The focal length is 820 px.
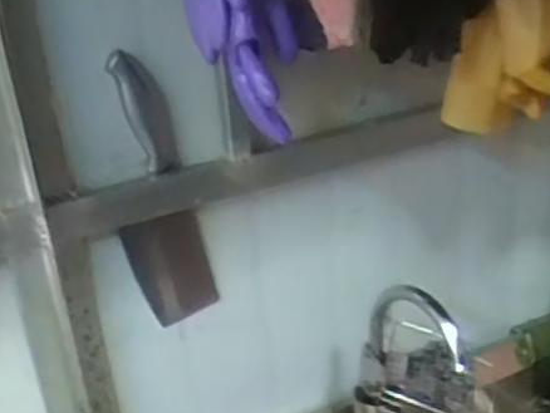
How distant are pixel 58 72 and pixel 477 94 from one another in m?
0.390

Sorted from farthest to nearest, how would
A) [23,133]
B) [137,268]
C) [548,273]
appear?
[548,273] → [137,268] → [23,133]

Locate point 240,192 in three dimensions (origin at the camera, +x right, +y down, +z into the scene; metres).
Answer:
(-0.036, -0.014, 0.868)

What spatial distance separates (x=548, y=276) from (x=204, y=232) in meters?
0.560

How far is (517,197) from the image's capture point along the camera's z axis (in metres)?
1.061

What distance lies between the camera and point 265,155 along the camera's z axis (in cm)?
85.1

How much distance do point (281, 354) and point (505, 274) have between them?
0.351 metres

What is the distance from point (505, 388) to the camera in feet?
3.790

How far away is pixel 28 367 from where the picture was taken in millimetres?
845

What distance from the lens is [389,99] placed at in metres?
0.865

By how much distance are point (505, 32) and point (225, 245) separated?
1.175ft

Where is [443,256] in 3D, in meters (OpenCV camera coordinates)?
(0.221, 0.066, 1.070)

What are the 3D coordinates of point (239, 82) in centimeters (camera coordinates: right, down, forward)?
(-3.0, -10.4, 71.0)

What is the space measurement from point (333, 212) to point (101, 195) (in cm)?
26.9

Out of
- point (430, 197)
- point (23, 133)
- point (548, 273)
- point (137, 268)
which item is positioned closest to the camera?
point (23, 133)

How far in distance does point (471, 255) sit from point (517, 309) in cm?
14.4

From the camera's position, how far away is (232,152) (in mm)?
838

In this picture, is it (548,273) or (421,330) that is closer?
(421,330)

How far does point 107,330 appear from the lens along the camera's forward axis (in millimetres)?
869

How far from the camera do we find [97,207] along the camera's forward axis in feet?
2.660

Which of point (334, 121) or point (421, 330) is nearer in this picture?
point (334, 121)

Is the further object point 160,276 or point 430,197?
point 430,197

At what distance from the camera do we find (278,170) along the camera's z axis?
870 millimetres
